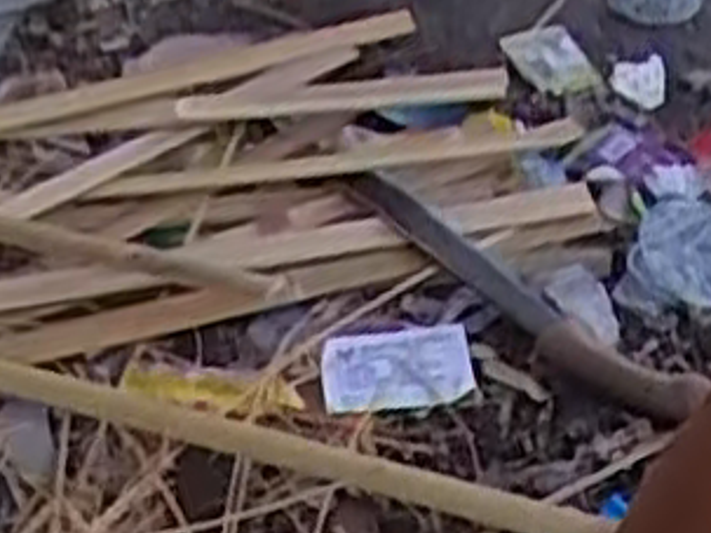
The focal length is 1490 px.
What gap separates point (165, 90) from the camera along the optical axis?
49.59 inches

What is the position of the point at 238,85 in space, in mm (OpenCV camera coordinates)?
(-98, -151, 1267)

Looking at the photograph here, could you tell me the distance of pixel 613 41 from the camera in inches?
51.48

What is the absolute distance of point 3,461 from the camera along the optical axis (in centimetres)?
103.8

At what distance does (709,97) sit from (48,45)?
594 mm

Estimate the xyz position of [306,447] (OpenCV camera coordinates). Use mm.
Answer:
(-33, 122, 1001)

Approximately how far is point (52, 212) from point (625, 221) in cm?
45.0

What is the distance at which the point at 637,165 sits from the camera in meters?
1.193

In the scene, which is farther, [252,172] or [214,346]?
[252,172]

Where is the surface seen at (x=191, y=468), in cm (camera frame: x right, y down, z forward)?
(-11.0, 13.5, 99.1)

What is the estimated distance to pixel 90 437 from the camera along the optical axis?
1.043m

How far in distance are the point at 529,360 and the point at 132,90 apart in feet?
1.446

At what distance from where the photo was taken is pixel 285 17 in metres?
1.369

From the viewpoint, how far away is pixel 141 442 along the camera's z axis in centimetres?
102.3

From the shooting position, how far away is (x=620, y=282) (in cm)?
109.7

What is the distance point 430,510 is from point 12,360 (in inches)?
12.93

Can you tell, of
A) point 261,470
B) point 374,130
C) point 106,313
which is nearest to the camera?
point 261,470

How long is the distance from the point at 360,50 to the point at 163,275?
29.6 centimetres

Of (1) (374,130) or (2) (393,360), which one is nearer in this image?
(2) (393,360)

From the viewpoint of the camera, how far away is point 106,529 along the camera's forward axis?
3.200ft

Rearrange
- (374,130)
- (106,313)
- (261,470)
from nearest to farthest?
1. (261,470)
2. (106,313)
3. (374,130)

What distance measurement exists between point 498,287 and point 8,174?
43.2cm
